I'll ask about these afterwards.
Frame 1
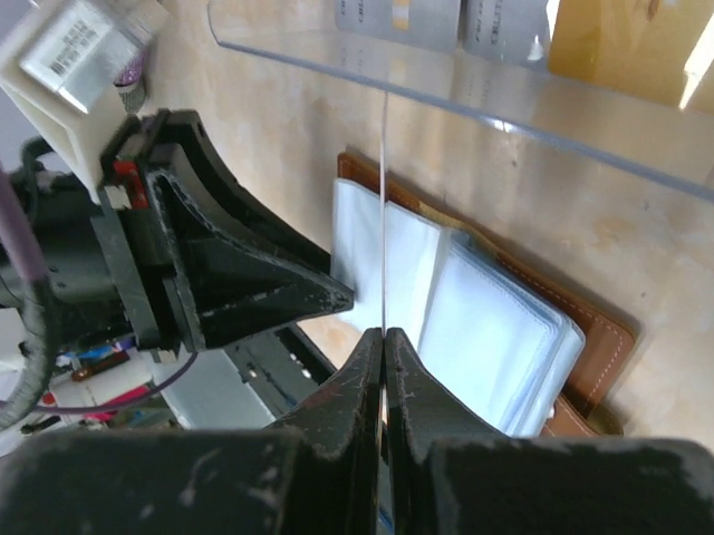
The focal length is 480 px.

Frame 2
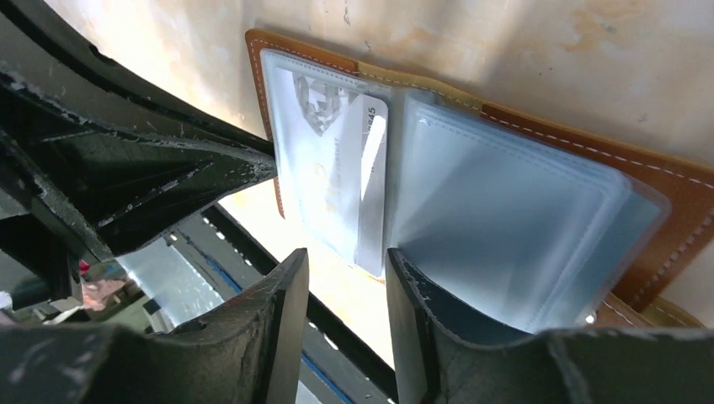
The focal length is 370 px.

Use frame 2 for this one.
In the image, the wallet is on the right.
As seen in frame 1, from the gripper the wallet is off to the right.
